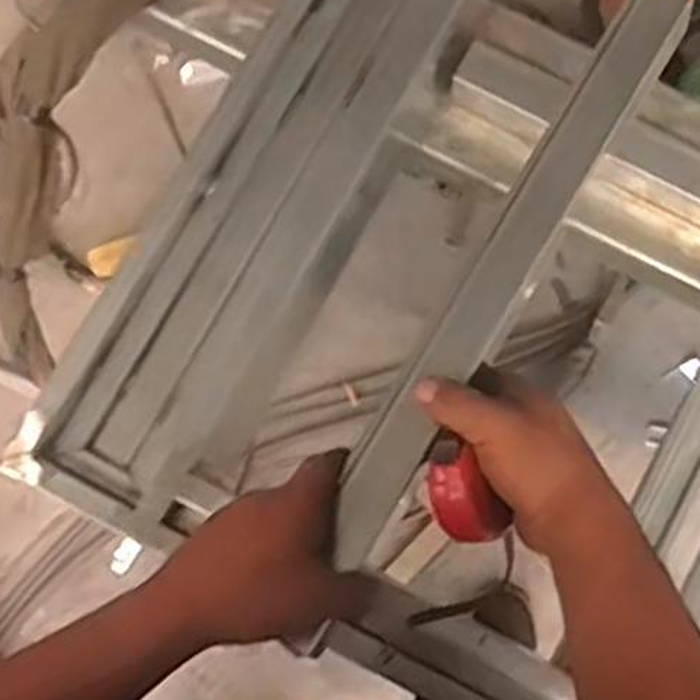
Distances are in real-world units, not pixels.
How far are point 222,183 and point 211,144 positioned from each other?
0.029 meters

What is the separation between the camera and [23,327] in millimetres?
1117

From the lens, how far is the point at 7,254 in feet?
3.350

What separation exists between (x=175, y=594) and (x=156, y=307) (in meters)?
0.294

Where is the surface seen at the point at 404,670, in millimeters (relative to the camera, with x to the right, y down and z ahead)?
(36, 214, 642)

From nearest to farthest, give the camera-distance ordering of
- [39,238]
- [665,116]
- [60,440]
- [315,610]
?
[315,610]
[60,440]
[665,116]
[39,238]

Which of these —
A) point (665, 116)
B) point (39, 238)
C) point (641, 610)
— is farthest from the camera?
point (39, 238)

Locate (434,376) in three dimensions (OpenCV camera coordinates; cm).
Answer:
(5.1, 1.6, 58.0)

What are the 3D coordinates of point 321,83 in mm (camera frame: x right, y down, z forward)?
(-19, -204, 785)

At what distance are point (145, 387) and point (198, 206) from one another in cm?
14.0

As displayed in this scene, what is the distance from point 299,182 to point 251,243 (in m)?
0.058

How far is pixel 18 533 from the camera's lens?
5.046 feet

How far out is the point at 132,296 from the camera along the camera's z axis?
0.739m

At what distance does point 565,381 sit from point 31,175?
0.808 metres

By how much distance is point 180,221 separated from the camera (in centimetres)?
74.9

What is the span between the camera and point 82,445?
0.734 meters

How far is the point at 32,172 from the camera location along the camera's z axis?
980 millimetres

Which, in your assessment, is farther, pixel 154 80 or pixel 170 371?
pixel 154 80

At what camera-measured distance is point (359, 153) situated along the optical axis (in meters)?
0.743

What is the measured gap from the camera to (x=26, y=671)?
0.483 meters

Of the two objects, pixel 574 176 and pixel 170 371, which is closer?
pixel 574 176

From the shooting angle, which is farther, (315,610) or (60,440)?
(60,440)

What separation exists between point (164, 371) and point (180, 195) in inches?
5.09
